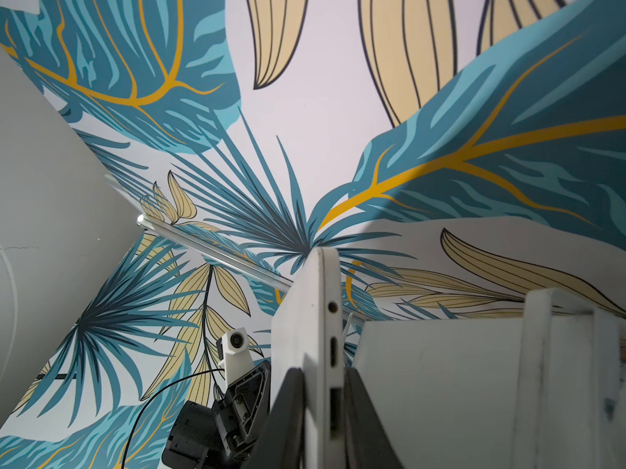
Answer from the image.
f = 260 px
- Identify the one closer to the camera: the spot at (111, 79) or the spot at (120, 114).
- Should be the spot at (111, 79).
- Could you estimate how far the spot at (371, 185) is from the camera? Report lengths in m. No need to be exact.
- It's roughly 0.29 m from the lens.
- i need the depth for the spot at (92, 107)
Report lengths in m. No need to be exact.
- I'd say 0.40 m.
